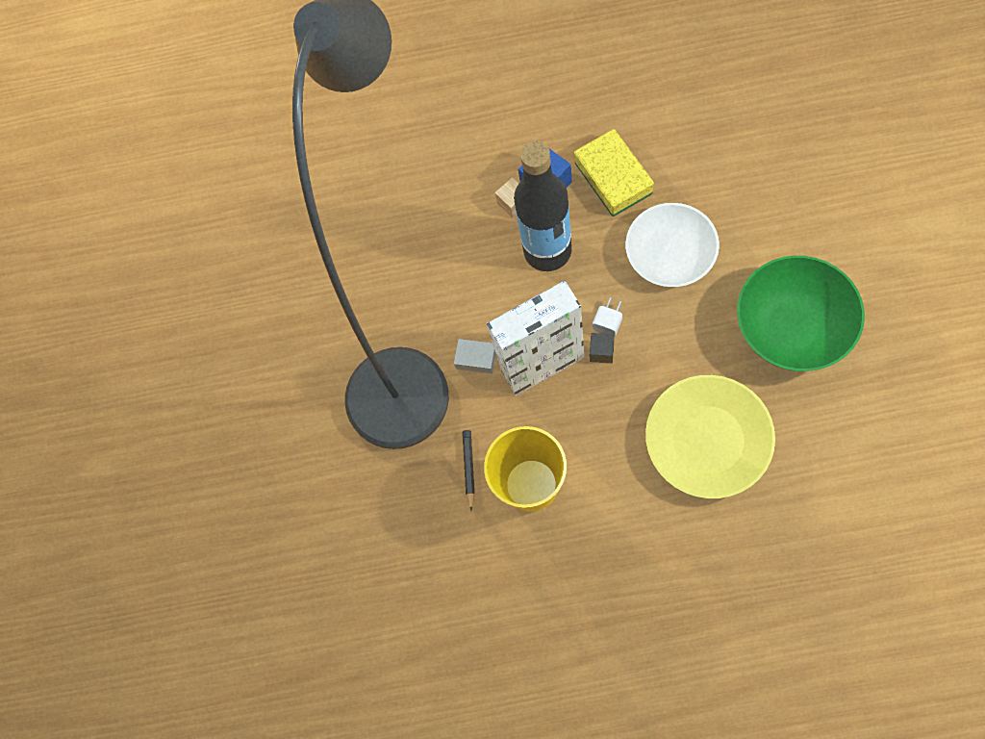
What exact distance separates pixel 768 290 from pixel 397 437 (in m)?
0.47

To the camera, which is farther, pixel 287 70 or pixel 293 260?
pixel 287 70

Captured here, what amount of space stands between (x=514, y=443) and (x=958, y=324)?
534 millimetres

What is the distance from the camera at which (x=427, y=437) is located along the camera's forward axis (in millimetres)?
1192

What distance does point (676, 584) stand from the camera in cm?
111.6

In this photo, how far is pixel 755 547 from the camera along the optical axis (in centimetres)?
112.0

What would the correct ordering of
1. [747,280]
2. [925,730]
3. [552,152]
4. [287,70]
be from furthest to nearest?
[287,70]
[552,152]
[747,280]
[925,730]

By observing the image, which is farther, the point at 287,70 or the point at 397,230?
the point at 287,70

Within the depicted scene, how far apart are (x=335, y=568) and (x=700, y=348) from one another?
1.624ft

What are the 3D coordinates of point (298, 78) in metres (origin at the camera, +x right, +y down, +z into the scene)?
(-0.155, -0.233, 0.815)

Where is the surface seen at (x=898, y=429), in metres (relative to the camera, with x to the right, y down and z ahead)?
(0.457, 0.068, 1.143)

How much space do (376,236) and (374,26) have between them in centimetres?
40.0

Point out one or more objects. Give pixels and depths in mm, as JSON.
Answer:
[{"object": "block", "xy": [601, 347], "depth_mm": 1182}, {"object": "bowl", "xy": [800, 313], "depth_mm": 1194}]

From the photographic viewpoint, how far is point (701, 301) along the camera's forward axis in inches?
47.86

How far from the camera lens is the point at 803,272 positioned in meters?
1.19

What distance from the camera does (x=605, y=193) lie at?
124.1cm

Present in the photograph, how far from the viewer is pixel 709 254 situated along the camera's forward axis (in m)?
1.22

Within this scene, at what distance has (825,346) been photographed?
46.13 inches
